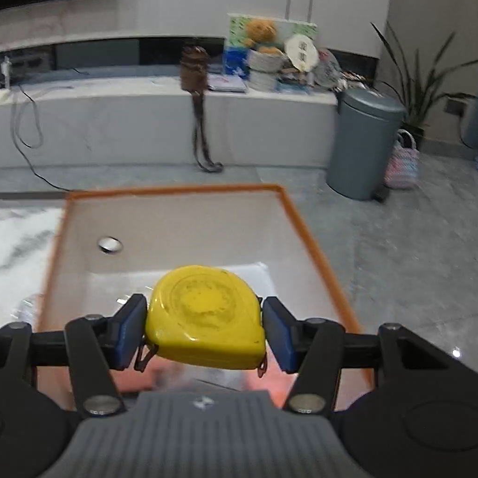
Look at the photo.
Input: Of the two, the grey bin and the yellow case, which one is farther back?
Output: The grey bin is the more distant one.
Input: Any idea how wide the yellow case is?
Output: Just about 0.044 meters.
